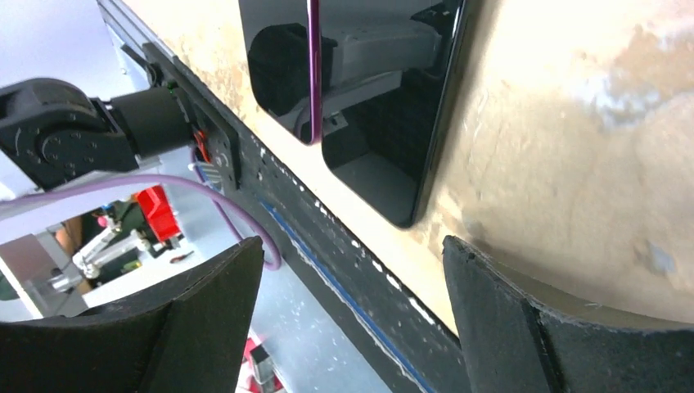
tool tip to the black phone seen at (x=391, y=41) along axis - 5.0cm
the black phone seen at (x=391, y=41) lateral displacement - Right 1.6cm
